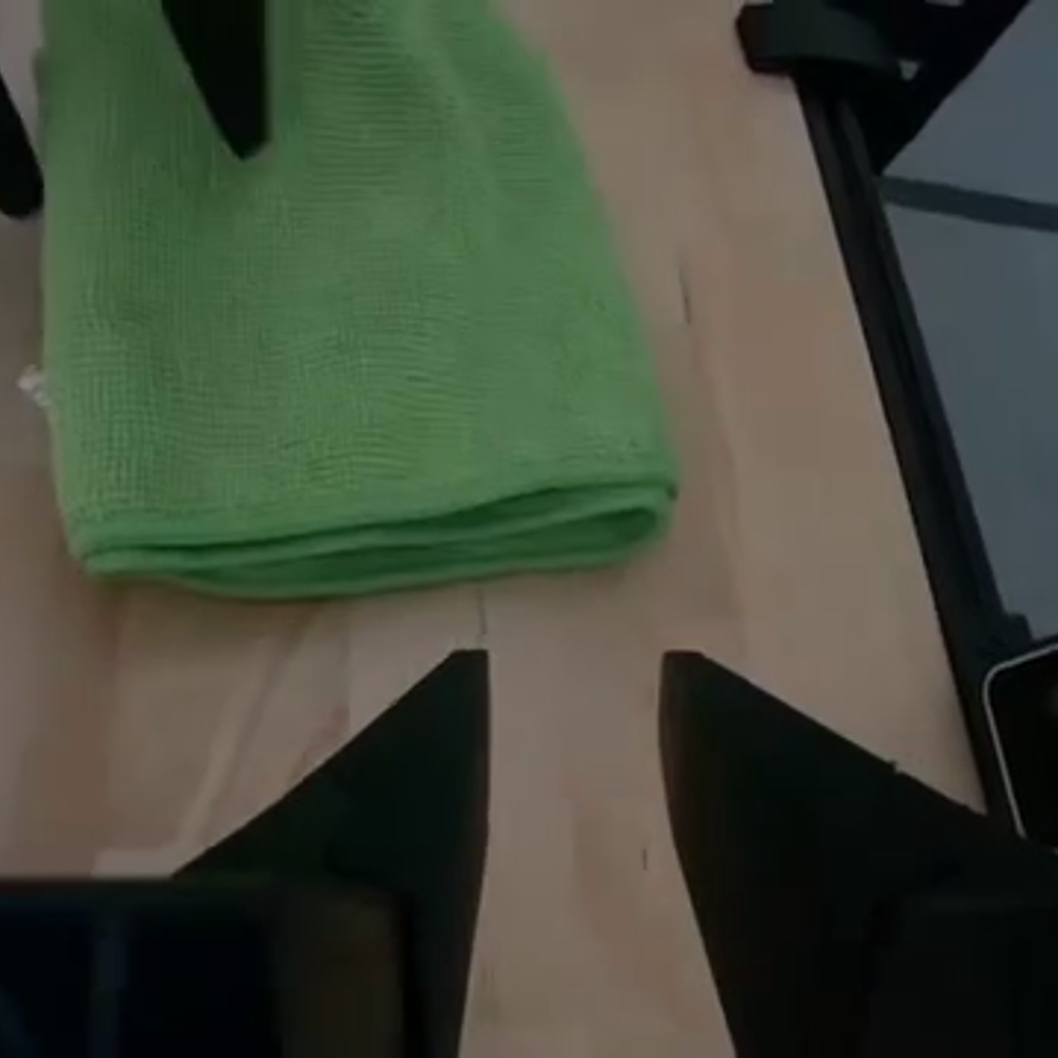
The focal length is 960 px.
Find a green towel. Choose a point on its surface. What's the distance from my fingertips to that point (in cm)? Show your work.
Where the fingertips would meet: at (586, 704), depth ~ 11.0 cm
Green towel: at (357, 398), depth ~ 19.5 cm
Forward = object depth - fingertip depth = 19.5 - 11.0 = 8.5 cm
Right of the fingertips ~ -3.9 cm
Down from the fingertips ~ -4.8 cm
Distance = sqrt(forward**2 + right**2 + down**2) = sqrt(8.5**2 + (-3.9)**2 + (-4.8)**2) = 10.5 cm
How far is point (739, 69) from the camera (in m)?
0.314
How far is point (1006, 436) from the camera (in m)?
1.410
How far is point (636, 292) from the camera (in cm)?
26.1
